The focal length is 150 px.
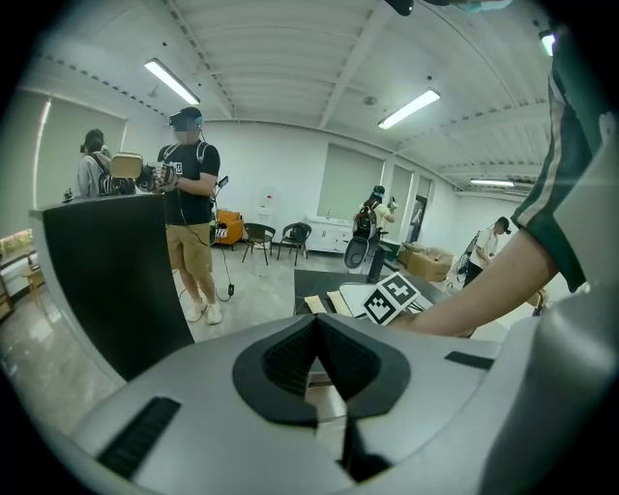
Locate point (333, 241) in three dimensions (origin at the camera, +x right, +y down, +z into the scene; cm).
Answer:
(43.4, -8.2, 298.9)

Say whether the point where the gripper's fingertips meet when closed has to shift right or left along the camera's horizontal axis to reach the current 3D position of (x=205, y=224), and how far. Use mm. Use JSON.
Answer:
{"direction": "left", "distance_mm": 760}

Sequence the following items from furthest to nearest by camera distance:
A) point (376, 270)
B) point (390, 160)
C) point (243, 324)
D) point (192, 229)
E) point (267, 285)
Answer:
point (390, 160), point (267, 285), point (243, 324), point (192, 229), point (376, 270)

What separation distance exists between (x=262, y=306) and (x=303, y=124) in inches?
129.80

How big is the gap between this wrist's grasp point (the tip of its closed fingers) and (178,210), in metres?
1.137

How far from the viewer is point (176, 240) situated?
837mm

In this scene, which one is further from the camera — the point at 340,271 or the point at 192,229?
the point at 340,271

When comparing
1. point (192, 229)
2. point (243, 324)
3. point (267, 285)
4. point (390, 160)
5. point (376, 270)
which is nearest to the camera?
point (376, 270)

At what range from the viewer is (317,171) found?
2996 millimetres

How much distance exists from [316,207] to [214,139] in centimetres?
273.4

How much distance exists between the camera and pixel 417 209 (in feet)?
12.516

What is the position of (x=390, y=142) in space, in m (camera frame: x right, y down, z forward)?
(1.823, -2.404, 2.761)

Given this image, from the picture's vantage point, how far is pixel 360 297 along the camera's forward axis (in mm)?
556

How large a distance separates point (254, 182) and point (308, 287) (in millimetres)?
2953

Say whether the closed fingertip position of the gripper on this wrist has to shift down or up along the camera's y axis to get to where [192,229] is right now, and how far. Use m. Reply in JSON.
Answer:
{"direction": "up", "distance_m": 0.159}

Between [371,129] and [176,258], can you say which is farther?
[371,129]

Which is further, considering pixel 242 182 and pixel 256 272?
pixel 242 182

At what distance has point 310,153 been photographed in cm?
284.3

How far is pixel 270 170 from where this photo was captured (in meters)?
2.801

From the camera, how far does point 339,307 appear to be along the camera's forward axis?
44.4 centimetres

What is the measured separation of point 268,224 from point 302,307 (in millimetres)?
2652

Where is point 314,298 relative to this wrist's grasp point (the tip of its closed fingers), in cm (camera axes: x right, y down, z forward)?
(0.1, 12.2, 35.4)

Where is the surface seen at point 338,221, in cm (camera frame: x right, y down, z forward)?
(58.1, -50.6, 311.1)

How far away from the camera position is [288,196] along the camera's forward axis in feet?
9.960

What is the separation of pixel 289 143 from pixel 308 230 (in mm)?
1929

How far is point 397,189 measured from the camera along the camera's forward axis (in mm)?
3473

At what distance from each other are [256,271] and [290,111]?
304.4cm
